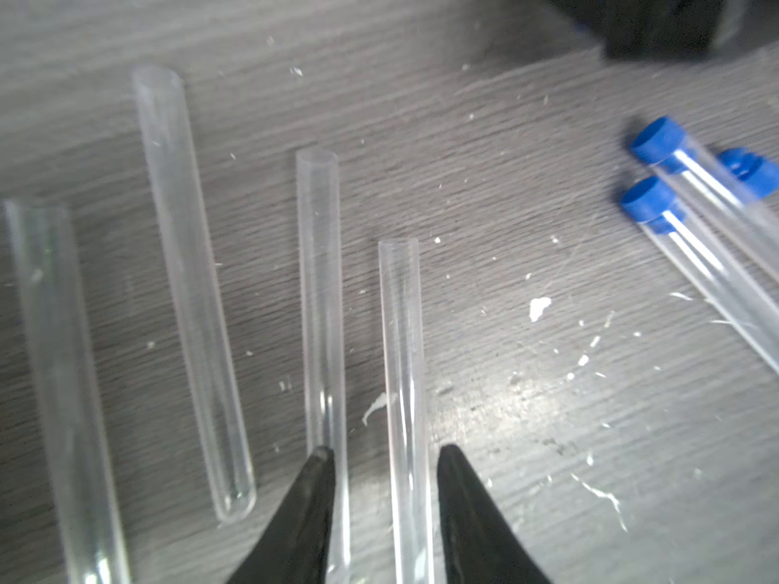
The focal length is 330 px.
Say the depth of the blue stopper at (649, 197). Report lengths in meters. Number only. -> 0.129
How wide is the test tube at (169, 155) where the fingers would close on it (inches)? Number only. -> 0.7
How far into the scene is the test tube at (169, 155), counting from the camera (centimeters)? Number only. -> 12.3
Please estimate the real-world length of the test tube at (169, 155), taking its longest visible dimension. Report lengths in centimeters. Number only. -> 16.4
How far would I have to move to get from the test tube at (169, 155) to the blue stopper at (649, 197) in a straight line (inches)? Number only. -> 7.3
